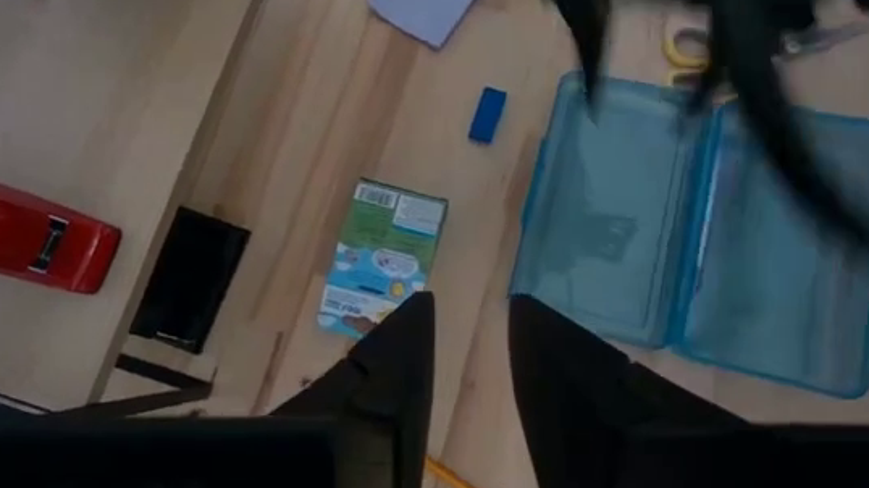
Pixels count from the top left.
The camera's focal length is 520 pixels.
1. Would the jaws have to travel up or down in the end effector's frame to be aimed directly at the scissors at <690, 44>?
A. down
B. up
B.
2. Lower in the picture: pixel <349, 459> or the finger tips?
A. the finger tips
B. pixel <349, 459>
B.
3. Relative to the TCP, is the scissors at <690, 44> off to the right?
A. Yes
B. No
A.
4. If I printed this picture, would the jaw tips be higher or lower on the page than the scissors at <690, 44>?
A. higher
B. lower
B.
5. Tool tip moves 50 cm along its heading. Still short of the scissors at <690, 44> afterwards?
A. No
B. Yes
A.
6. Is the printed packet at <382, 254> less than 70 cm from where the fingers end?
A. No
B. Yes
B.
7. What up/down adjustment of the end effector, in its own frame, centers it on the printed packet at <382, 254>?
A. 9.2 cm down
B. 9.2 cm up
A.
